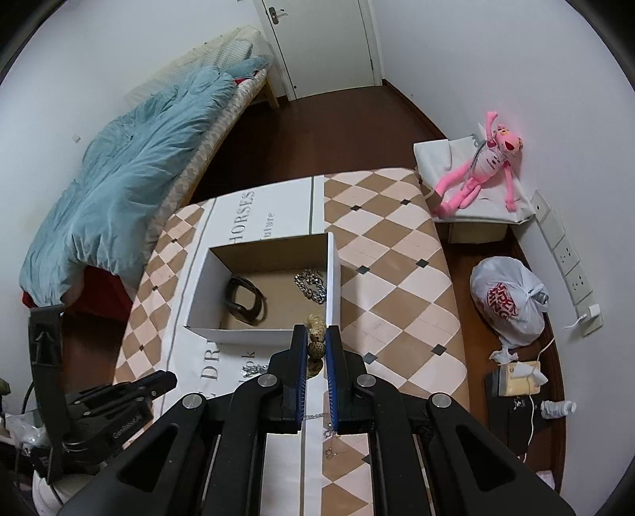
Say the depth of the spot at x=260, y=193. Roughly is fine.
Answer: 473 millimetres, roughly.
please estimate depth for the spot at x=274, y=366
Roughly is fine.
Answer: It's roughly 88 millimetres from the lens.
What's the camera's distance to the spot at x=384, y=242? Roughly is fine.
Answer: The camera is 345 millimetres from the spot at x=384, y=242.
